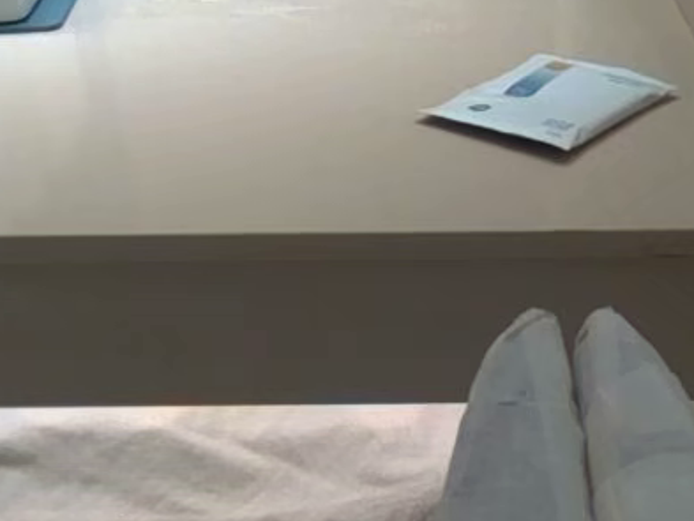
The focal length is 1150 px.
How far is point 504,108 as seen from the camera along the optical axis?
2.137ft

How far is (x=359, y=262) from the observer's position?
0.550 metres

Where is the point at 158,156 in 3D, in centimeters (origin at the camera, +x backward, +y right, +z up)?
(-62.9, -9.8, 5.2)

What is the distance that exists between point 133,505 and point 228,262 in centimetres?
36.8

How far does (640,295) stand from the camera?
0.549 m

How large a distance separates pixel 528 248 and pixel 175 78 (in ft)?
0.944

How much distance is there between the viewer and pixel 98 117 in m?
0.684

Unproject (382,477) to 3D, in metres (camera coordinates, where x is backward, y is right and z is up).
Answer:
(-0.830, 0.025, -0.159)

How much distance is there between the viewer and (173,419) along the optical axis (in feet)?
2.916

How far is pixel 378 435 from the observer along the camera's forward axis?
0.855 metres

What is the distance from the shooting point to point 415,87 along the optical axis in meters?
0.703

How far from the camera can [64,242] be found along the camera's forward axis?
555 mm

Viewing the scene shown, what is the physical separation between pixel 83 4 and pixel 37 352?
1.222 ft

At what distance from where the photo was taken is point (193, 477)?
0.867 m

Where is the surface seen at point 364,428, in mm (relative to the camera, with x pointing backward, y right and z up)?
(-863, 13, -127)
